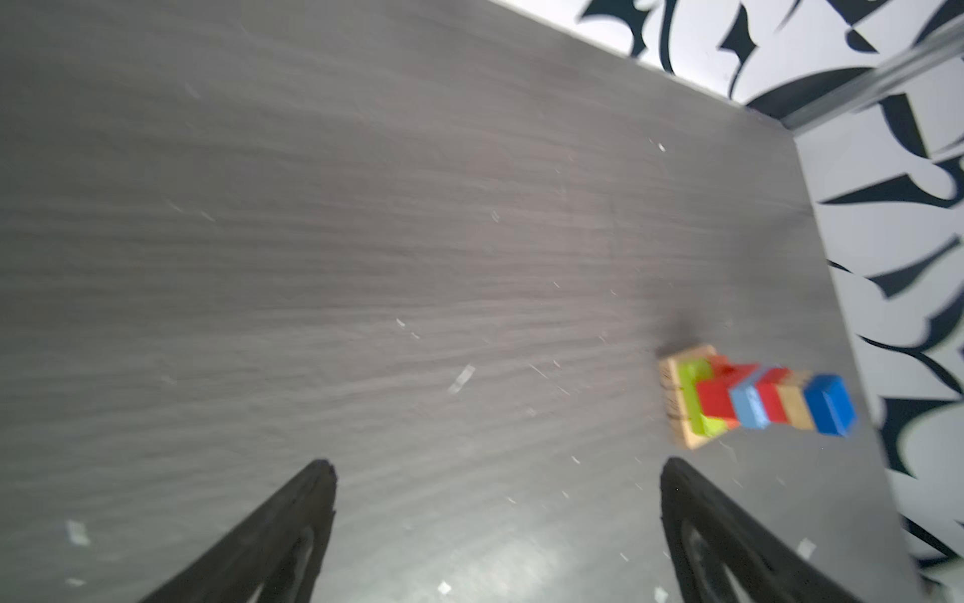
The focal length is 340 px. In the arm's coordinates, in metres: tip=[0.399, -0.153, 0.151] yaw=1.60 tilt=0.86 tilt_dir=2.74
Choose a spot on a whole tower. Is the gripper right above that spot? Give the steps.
Whole tower: pixel (751, 400)
Spot straight below the gripper: (395, 436)
Error right in the image ≈ 0.253 m
Error up in the image ≈ 0.018 m
Image right, in the arm's axes = (cos(yaw), sin(yaw)) = (cos(1.60), sin(1.60)) = (-0.029, 1.000)
Image up, in the arm's axes = (-sin(yaw), cos(yaw)) = (-1.000, -0.029)
Move = error right × image right + error up × image up = 0.253 × (-0.029, 1.000) + 0.018 × (-1.000, -0.029) = (-0.025, 0.252) m
New position = tip + move = (0.399, -0.153) + (-0.025, 0.252) = (0.374, 0.099) m
Length of the move = √((-0.025)² + 0.252²) = 0.253 m
Lined up (within 0.02 m)? 0.253 ≥ 0.02, so no
